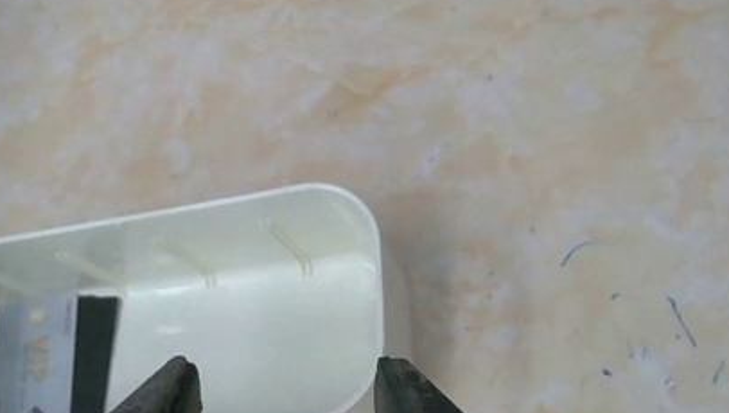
Compare the depth of pixel column 410, row 370 and pixel column 600, row 223; which is closer to the camera?

pixel column 410, row 370

How far is pixel column 523, row 36 to pixel column 395, row 306, in inches? Leave out the unit.

7.0

I'm wondering how far pixel column 600, row 223 is from pixel column 343, row 92. Give it in inches. Leave out the unit.

6.3

